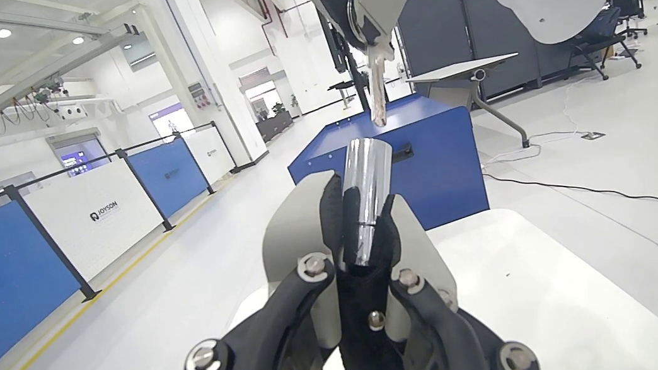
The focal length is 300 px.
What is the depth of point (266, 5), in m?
6.782
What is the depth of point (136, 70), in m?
5.265
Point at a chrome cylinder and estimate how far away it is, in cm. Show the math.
Position in the image: (369, 157)
Edges: (346, 200), (384, 203)
Apparent span = √((384 − 346)² + (203 − 200)²) = 38 px
True span ≈ 1.5 cm
Distance = focal length × true span ÷ apparent span = 300 × 1.5 ÷ 38 = 11.8 cm
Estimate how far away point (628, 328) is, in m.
0.311
